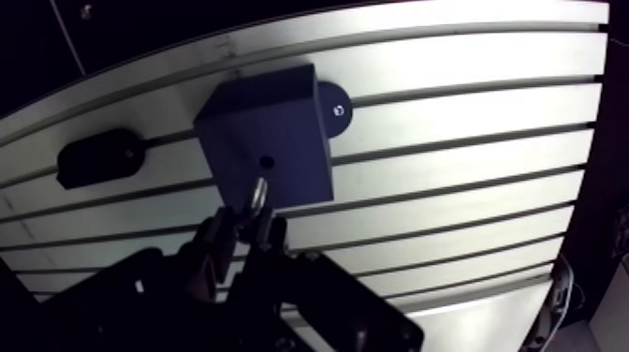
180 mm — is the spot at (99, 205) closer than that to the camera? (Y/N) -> N
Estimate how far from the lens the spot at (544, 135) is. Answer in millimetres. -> about 284 mm
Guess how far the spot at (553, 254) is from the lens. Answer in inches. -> about 14.9 in
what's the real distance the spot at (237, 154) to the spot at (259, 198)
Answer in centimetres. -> about 4.1 cm
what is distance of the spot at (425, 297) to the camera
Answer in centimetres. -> about 41.9 cm
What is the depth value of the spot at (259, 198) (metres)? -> about 0.192 m
